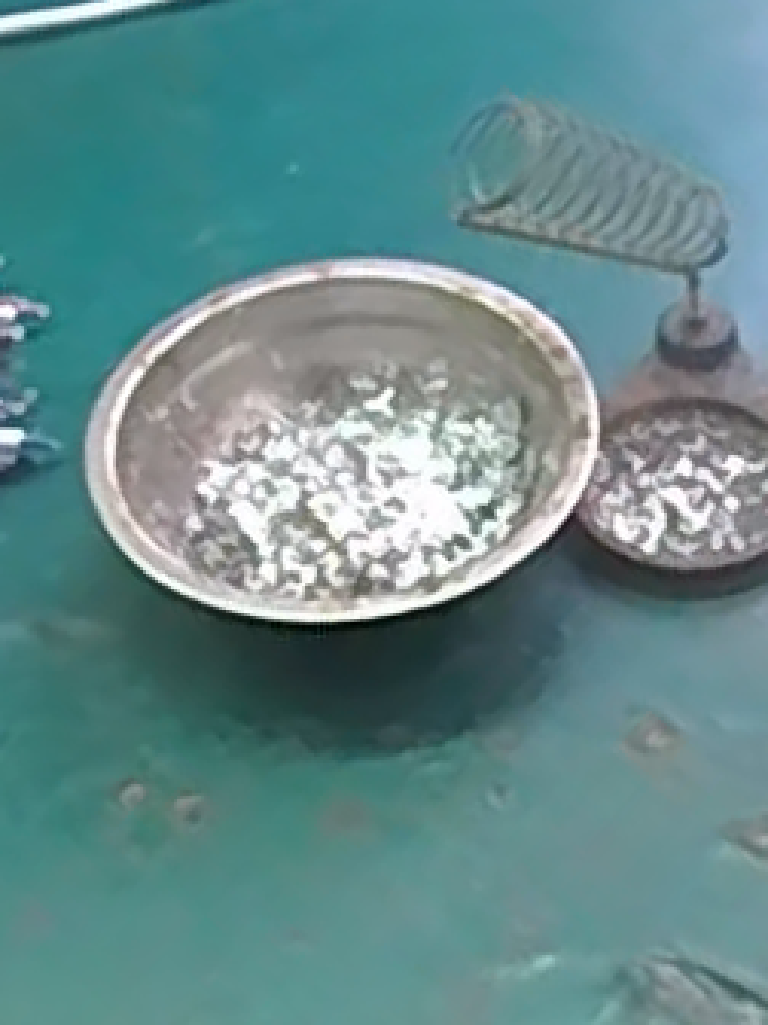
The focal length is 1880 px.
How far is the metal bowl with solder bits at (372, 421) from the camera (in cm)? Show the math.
Endpoints: (84, 441), (599, 441)
True size ≈ 13.7 cm
Apparent size = 599 - 84 = 515 px
Depth = focal length × true size / apparent size = 1880 × 13.7 / 515 = 50.0 cm
